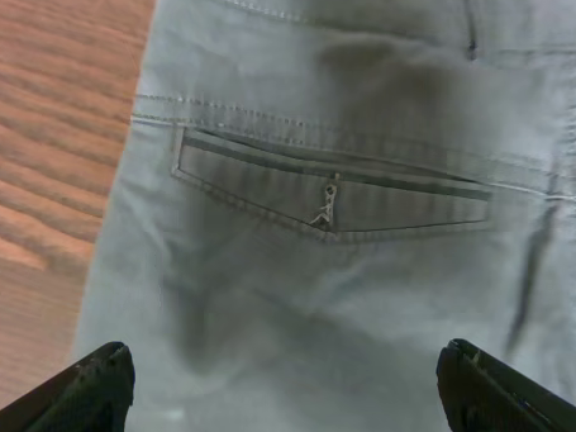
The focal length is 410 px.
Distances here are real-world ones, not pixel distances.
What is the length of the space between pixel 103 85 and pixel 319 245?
0.385ft

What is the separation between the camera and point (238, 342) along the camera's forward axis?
0.557ft

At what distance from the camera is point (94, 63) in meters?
0.181

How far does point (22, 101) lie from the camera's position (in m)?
0.178

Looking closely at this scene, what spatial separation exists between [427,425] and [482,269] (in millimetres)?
69

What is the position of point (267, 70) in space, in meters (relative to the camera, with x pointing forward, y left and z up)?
(0.183, 0.009, 0.065)

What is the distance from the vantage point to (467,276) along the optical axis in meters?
0.176

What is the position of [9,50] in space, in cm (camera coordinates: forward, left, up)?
(18.0, 12.3, 7.3)

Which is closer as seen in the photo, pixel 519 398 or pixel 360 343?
pixel 519 398

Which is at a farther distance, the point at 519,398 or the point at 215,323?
the point at 215,323

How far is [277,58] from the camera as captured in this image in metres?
0.184

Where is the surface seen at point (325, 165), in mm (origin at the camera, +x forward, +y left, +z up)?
(179, -16, 22)

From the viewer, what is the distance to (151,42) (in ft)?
0.600

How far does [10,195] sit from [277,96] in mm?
122

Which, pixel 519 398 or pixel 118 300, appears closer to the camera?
pixel 519 398

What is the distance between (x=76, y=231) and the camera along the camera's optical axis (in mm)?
172

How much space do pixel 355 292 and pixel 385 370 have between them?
0.035 m

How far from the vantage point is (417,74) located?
0.609 feet

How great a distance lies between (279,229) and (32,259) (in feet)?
0.341

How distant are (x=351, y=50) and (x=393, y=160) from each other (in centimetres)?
5.4

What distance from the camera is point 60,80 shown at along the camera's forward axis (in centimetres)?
17.9
